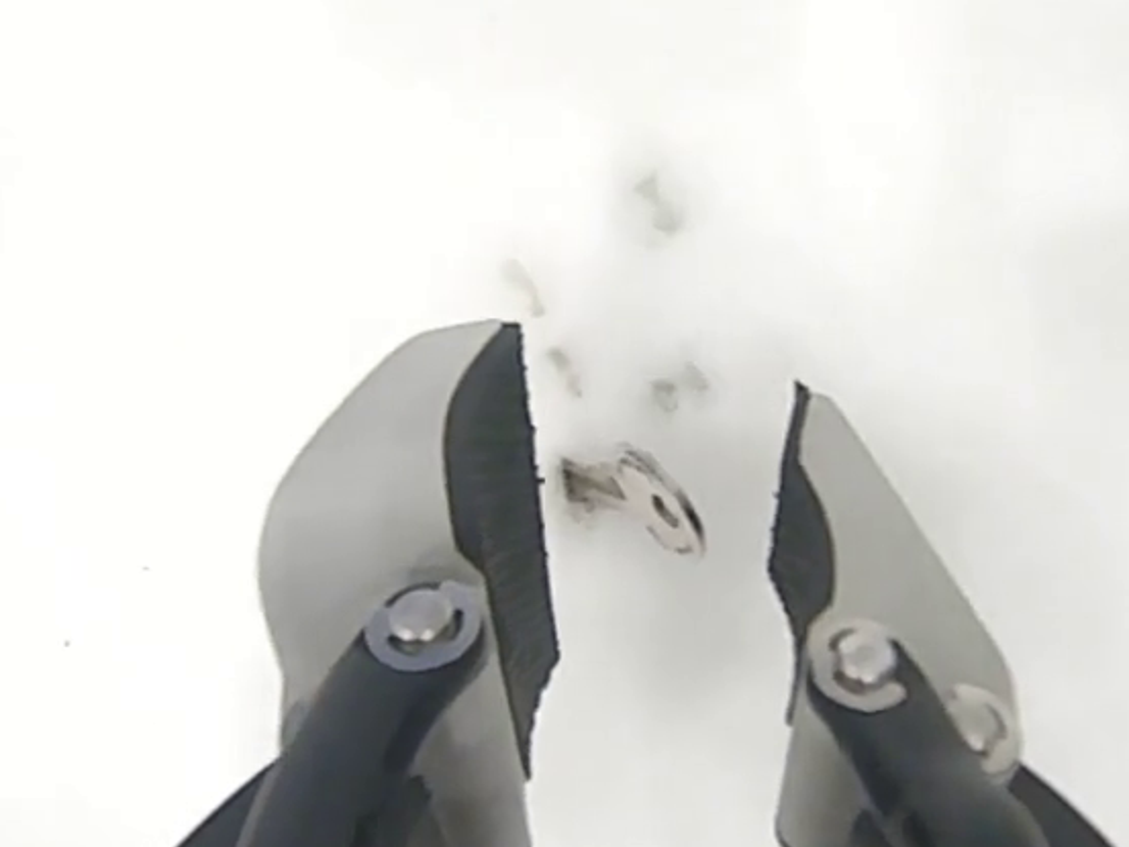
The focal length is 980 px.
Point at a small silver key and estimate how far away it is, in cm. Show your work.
Pixel: (637, 499)
Edge pixels: (558, 462), (702, 520)
Span in the image = sqrt((702 - 558)^2 + (520 - 462)^2) = 155 px
Real span: about 2.7 cm
Distance from the camera = focal length * real span / span in the image = 980 * 2.7 / 155 = 17.1 cm
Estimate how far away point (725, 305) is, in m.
0.159
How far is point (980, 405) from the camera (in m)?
0.159
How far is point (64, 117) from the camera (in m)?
0.160
